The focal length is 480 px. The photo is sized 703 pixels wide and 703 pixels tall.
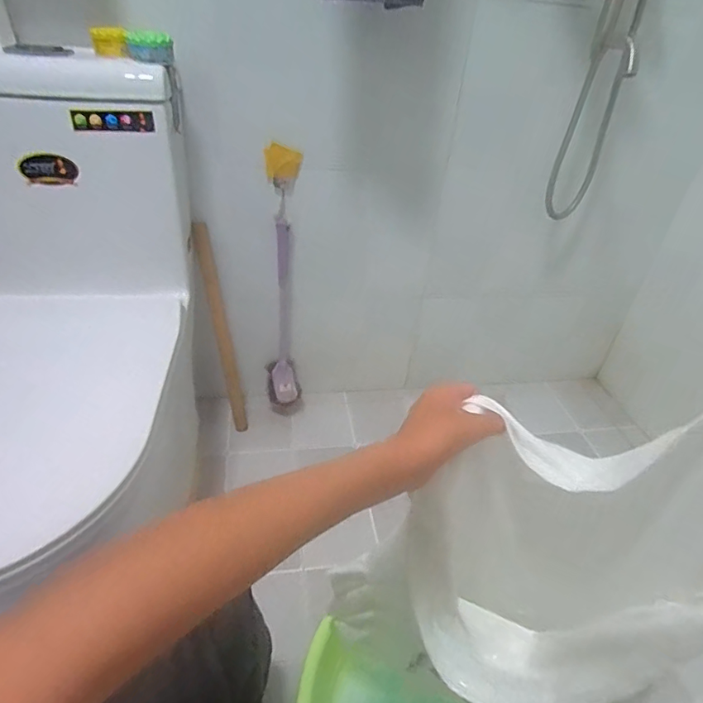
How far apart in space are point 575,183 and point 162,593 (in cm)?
108.9

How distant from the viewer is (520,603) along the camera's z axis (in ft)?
1.604

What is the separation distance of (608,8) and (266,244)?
0.748 meters

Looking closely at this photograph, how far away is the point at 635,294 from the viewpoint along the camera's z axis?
4.058 feet

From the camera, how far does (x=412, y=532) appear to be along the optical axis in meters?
0.429

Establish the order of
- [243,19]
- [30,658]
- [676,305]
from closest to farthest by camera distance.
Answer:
[30,658] < [243,19] < [676,305]

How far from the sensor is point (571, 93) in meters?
0.937

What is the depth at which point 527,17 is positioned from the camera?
84.5 cm

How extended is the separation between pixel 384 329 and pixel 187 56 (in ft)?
2.226

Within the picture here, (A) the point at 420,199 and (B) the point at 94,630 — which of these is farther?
(A) the point at 420,199

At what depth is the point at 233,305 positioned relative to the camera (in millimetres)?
1105

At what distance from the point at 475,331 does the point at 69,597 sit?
1146mm

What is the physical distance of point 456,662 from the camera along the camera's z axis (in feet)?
1.415

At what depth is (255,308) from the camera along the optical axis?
113.6 centimetres

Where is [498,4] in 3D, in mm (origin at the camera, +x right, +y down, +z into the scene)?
(250, -592, 820)

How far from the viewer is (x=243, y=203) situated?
100.4cm

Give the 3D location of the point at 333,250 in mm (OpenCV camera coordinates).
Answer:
(-39, -222, 1056)

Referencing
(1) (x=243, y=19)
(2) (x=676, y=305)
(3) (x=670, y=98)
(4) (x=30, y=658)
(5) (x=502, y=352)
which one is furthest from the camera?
(5) (x=502, y=352)

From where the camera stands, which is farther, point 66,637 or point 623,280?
point 623,280

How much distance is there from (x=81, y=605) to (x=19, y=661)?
23 millimetres

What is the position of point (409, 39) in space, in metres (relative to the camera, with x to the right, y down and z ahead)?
(0.102, -0.547, 0.842)

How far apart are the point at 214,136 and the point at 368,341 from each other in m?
0.564

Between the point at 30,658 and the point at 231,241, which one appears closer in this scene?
the point at 30,658
